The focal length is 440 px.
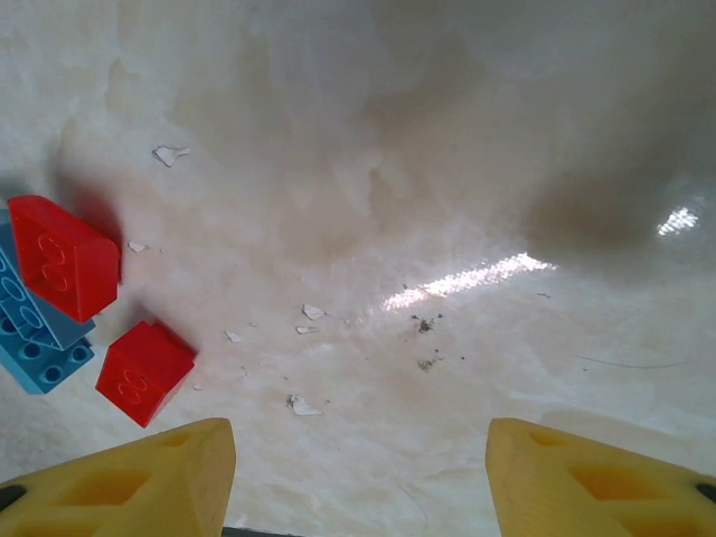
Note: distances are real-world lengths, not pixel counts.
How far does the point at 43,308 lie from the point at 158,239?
0.073 m

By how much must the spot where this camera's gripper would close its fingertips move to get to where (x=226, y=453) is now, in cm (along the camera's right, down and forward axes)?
(-2.8, 0.2, -0.4)

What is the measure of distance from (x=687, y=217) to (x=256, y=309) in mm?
137

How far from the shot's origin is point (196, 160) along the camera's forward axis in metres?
0.143

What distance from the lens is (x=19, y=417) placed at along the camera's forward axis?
0.381 meters

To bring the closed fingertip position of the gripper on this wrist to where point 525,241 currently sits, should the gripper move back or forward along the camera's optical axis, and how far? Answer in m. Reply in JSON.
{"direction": "forward", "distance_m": 0.019}

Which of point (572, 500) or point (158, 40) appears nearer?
point (572, 500)

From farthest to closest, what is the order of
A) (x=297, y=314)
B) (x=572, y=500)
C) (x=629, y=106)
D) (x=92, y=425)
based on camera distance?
1. (x=92, y=425)
2. (x=297, y=314)
3. (x=629, y=106)
4. (x=572, y=500)

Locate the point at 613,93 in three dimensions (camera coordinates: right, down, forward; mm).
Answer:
(52, -37, 89)

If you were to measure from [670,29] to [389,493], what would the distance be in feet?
0.644

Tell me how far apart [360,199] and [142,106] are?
0.257 ft

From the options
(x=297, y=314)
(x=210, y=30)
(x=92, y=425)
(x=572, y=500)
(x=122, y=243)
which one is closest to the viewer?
(x=572, y=500)

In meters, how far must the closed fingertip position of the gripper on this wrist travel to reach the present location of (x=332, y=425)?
0.104

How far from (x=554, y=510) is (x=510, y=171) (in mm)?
72

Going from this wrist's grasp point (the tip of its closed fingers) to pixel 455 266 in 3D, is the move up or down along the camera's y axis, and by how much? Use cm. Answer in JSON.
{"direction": "up", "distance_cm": 3.7}

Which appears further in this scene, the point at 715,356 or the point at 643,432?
the point at 643,432

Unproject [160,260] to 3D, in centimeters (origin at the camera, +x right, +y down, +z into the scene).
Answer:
(-8.1, -0.5, 17.9)

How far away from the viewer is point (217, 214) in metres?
0.152

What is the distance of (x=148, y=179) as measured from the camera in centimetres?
15.7

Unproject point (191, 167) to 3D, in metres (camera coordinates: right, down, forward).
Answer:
(-0.055, -0.035, 0.145)

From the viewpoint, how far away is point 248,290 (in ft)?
0.547

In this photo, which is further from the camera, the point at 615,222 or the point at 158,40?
the point at 158,40

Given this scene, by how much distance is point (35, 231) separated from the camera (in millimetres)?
165

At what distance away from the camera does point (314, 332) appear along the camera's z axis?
0.164m

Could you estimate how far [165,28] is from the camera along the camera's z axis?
0.122m

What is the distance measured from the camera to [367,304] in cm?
14.6
